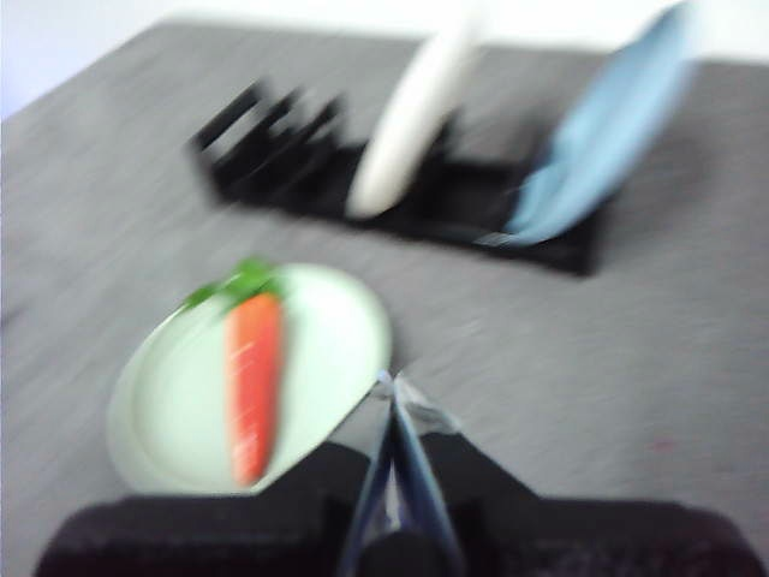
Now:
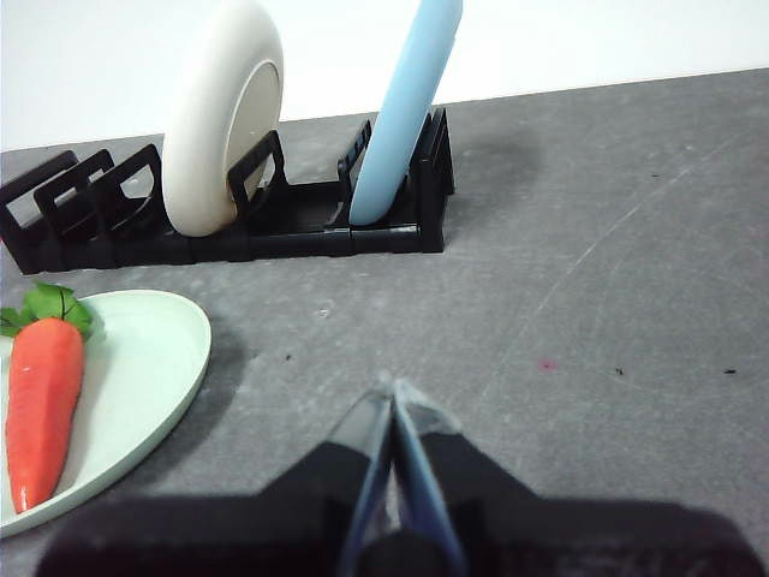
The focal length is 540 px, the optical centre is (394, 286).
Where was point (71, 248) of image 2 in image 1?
[259, 194]
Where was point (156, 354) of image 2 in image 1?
[336, 333]
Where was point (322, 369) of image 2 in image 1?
[471, 390]
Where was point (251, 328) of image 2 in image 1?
[412, 325]
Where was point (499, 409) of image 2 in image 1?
[616, 479]
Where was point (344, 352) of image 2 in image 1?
[490, 377]
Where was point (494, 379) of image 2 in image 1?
[617, 447]
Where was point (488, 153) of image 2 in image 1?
[661, 149]
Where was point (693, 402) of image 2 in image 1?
out of view
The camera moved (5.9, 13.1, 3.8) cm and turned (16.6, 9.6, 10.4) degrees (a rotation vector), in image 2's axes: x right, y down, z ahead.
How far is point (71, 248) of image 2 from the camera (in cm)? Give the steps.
Match in image 1: (259, 194)
Lens distortion: small
With the camera's turn undone = (259, 194) rotated by (-16.6, -9.6, -10.4) degrees = (157, 387)
Disparity in y = 387 - 248 = 139 px
Pixels from centre = 387 - 286 = 101 px
Depth = (focal length · move down - pixels from centre · move ahead) / disparity = (540 · 13.1 - 101 · 3.8) / 139 = (7074 - 383.8) / 139 = 6690.2 / 139 = 48.1 cm
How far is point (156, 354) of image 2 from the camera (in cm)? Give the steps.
Match in image 1: (336, 333)
Lens distortion: small
With the camera's turn undone = (336, 333) rotated by (-16.6, -9.6, -10.4) degrees = (260, 523)
Disparity in y = 523 - 354 = 169 px
Pixels from centre = 523 - 286 = 237 px
Depth = (focal length · move down - pixels from centre · move ahead) / disparity = (540 · 13.1 - 237 · 3.8) / 169 = (7074 - 900.6) / 169 = 6173.4 / 169 = 36.5 cm
